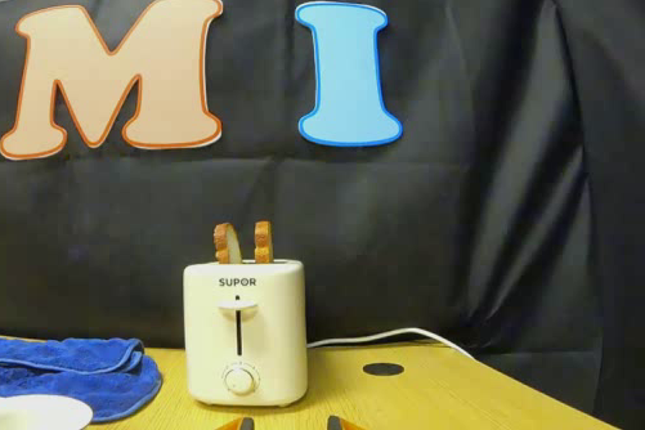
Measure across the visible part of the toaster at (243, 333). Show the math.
True size ≈ 12.9 cm
Edges: (184, 335), (305, 331)
Apparent size = √((305 - 184)² + (335 - 331)²) = 121 px
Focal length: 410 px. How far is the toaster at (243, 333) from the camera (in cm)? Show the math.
Distance = focal length · true size / apparent size = 410 · 12.9 / 121 = 43.7 cm
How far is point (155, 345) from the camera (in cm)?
66.5
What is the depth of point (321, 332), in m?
0.668
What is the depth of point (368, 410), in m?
0.403
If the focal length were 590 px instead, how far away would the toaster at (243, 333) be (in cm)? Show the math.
Distance = focal length · true size / apparent size = 590 · 12.9 / 121 = 62.9 cm
